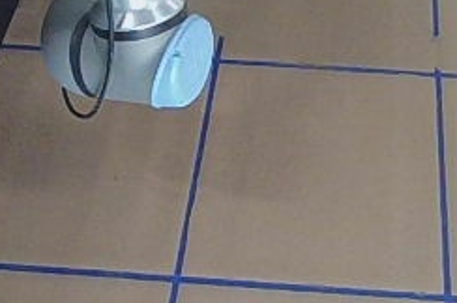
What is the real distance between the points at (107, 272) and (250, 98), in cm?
36.9
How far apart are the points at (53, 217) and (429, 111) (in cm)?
64.1
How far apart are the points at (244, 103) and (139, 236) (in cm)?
28.5
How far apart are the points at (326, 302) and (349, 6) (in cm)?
57.4
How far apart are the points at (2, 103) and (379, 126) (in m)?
0.655
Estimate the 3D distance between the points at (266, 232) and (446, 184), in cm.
30.0
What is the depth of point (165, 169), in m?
1.125
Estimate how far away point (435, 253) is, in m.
1.044
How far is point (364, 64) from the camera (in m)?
1.249
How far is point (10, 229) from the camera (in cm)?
106.4
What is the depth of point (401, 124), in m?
1.177
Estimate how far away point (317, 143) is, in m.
1.154
